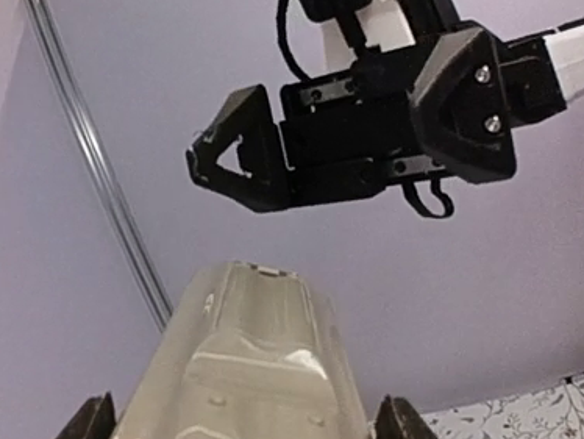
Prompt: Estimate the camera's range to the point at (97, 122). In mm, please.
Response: 927 millimetres.

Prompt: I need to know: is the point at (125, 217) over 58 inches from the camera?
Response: Nope.

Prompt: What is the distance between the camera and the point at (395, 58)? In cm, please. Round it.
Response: 24 centimetres.

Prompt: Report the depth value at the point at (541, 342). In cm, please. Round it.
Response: 73 centimetres.

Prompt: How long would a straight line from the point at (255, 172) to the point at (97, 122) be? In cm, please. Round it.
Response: 76 centimetres.

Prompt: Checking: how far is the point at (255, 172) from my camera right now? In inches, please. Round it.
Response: 10 inches.

